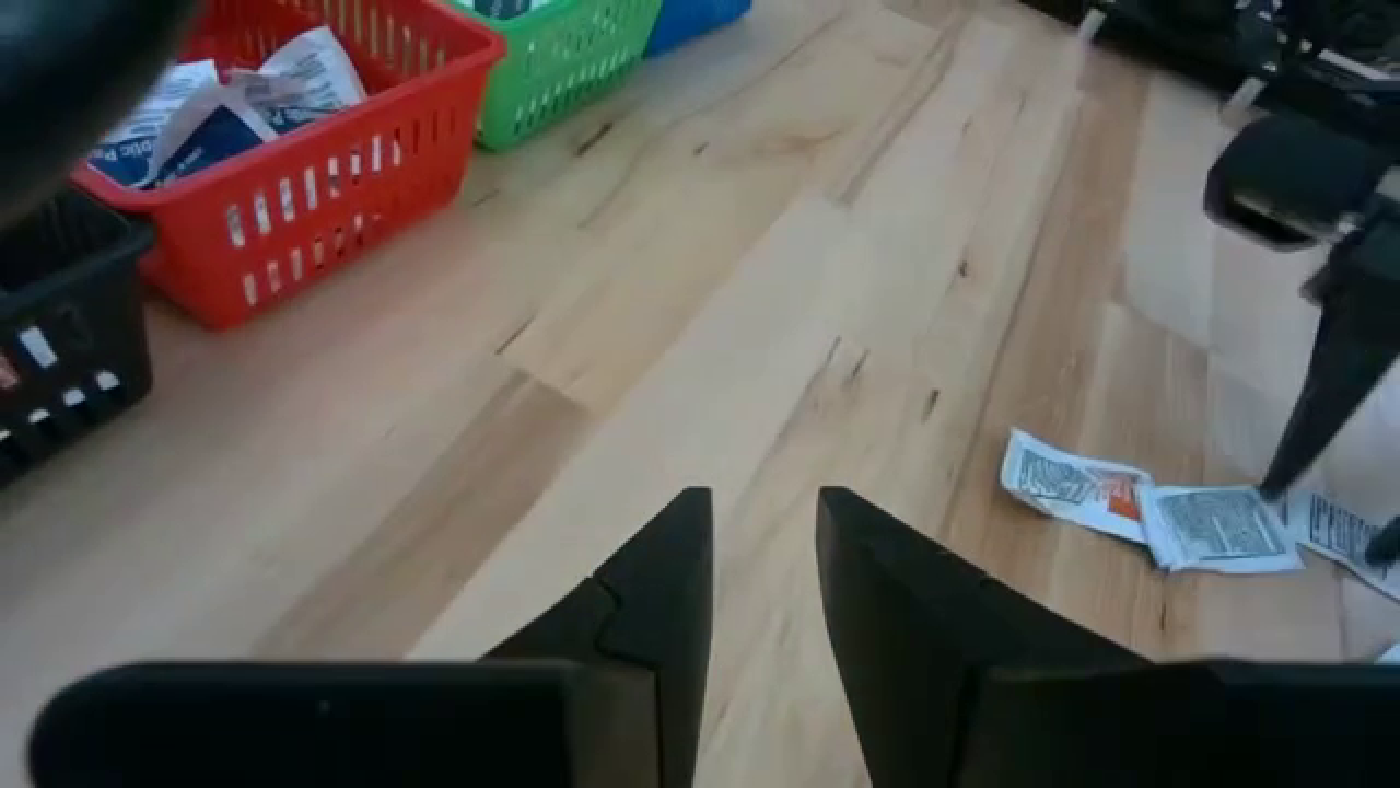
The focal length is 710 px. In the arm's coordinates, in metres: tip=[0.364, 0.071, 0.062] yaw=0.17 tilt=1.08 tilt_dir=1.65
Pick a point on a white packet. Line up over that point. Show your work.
White packet: pixel (1077, 489)
Where the gripper would land: (696, 688)
Error right in the picture ≈ 0.119 m
Error up in the picture ≈ 0.067 m
Picture right, in the arm's axes = (cos(yaw), sin(yaw)) = (cos(0.17), sin(0.17)) = (0.986, 0.169)
Picture up, in the arm's axes = (-sin(yaw), cos(yaw)) = (-0.169, 0.986)
Move = error right × picture right + error up × picture up = 0.119 × (0.986, 0.169) + 0.067 × (-0.169, 0.986) = (0.106, 0.086) m
Target = tip + move = (0.364, 0.071) + (0.106, 0.086) = (0.470, 0.157) m
Length of the move = √(0.106² + 0.086²) = 0.136 m
Lined up before moving (within 0.02 m)? 0.136 ≥ 0.02, so no
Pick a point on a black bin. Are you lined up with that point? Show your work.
Black bin: pixel (75, 353)
Where the gripper would land: (696, 688)
Error right in the picture ≈ -0.138 m
Error up in the picture ≈ 0.046 m
Picture right, in the arm's axes = (cos(yaw), sin(yaw)) = (cos(0.17), sin(0.17)) = (0.986, 0.169)
Picture up, in the arm's axes = (-sin(yaw), cos(yaw)) = (-0.169, 0.986)
Move = error right × picture right + error up × picture up = -0.138 × (0.986, 0.169) + 0.046 × (-0.169, 0.986) = (-0.144, 0.022) m
Target = tip + move = (0.364, 0.071) + (-0.144, 0.022) = (0.220, 0.093) m
Length of the move = √((-0.144)² + 0.022²) = 0.146 m
Lined up (within 0.02 m)? 0.146 ≥ 0.02, so no
